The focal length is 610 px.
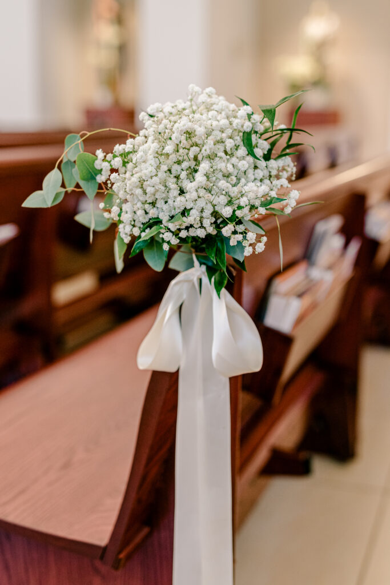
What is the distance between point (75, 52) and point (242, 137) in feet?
22.7

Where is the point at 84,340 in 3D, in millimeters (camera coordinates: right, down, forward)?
(-555, 239, 3033)

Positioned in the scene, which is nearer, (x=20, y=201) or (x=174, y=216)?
(x=174, y=216)

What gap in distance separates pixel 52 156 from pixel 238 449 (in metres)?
1.42

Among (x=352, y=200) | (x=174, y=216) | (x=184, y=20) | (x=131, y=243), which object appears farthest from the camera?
(x=184, y=20)

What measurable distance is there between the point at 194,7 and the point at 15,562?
571 cm

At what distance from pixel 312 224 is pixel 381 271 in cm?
184

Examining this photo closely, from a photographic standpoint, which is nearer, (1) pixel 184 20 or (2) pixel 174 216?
(2) pixel 174 216

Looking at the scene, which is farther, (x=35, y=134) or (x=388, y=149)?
(x=388, y=149)

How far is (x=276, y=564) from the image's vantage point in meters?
1.62

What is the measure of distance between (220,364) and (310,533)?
1.04 m

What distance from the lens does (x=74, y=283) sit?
14.8 ft

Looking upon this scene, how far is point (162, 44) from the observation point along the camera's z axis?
6.04 meters

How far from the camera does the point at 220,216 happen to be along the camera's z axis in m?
0.91

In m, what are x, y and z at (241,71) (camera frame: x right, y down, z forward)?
(0.52, -2.47, 6.77)

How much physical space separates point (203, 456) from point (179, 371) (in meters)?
0.16

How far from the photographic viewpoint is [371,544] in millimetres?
1714

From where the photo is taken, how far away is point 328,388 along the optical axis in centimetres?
215

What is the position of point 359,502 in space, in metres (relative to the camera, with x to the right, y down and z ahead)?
(0.52, 0.66, 1.91)

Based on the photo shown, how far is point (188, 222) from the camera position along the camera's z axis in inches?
33.9

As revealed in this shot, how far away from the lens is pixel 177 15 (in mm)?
5918

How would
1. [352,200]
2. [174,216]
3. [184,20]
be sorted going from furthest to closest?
[184,20] → [352,200] → [174,216]

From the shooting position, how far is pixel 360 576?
1579 mm
